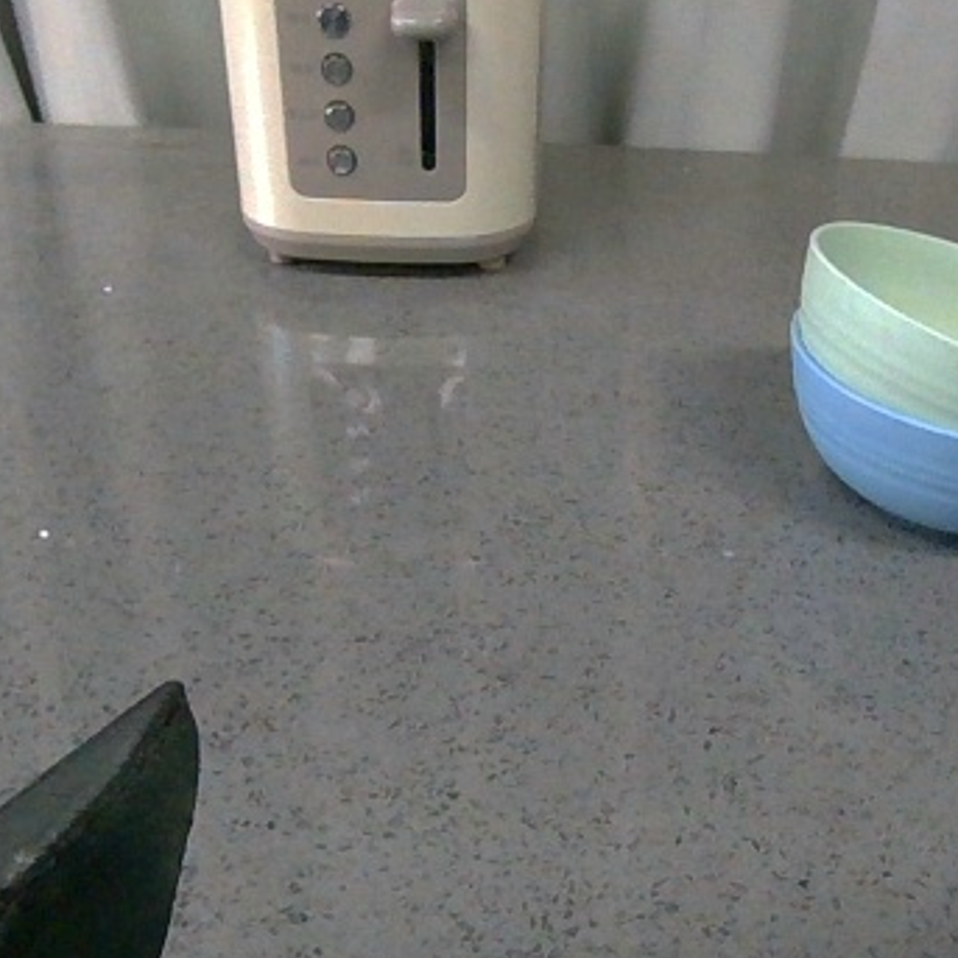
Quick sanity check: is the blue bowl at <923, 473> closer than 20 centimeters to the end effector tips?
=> No.
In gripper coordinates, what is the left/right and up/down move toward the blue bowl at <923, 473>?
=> 11.1 centimeters right, then 10.3 centimeters down.
